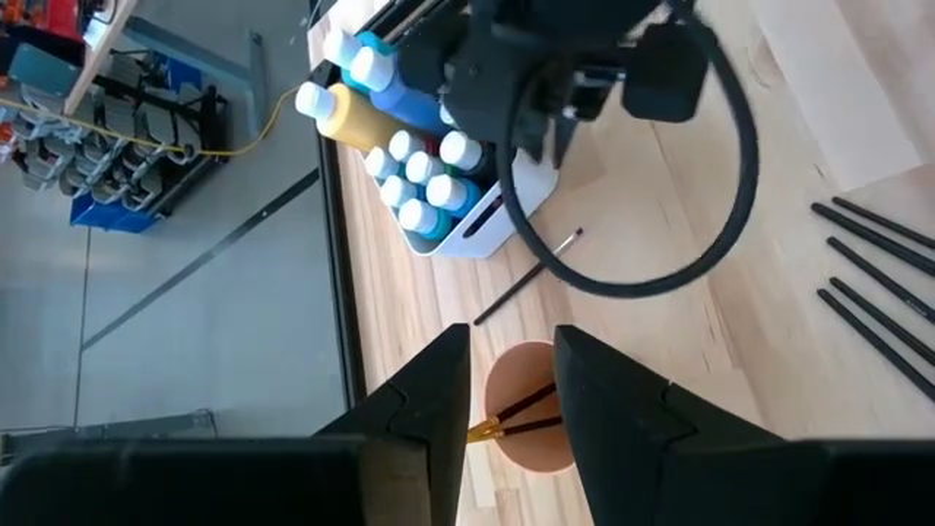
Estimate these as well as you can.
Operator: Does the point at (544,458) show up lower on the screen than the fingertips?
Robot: Yes.
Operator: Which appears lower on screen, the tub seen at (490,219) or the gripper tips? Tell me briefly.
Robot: In the picture, the gripper tips appear lower than the tub seen at (490,219).
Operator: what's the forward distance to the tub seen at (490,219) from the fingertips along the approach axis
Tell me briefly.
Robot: 30.4 centimetres more.
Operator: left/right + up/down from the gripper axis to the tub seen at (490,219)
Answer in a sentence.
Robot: Move 0.5 centimetres right and 4.6 centimetres down.
